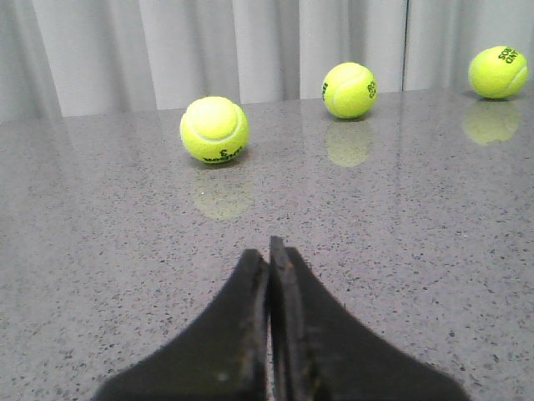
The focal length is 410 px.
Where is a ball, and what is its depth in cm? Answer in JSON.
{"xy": [214, 124], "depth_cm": 38.8}
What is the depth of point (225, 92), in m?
0.66
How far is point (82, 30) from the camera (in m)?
0.62
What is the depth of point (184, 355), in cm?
6.6
